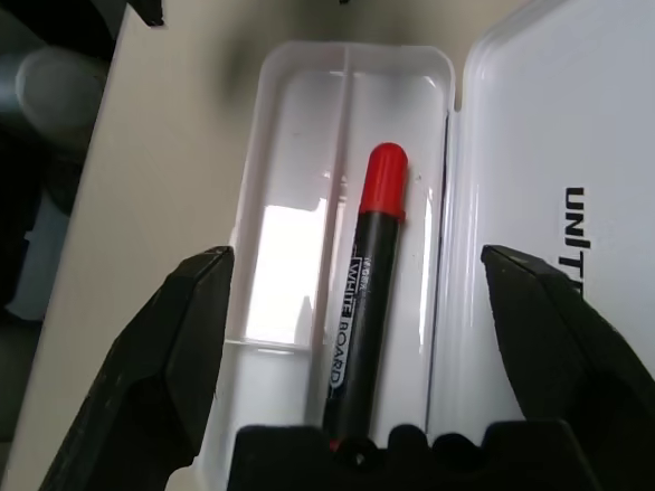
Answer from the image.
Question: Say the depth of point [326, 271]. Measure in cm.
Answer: About 18.6 cm

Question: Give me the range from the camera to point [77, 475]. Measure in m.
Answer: About 0.063 m

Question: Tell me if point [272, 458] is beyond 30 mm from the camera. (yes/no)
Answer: Yes

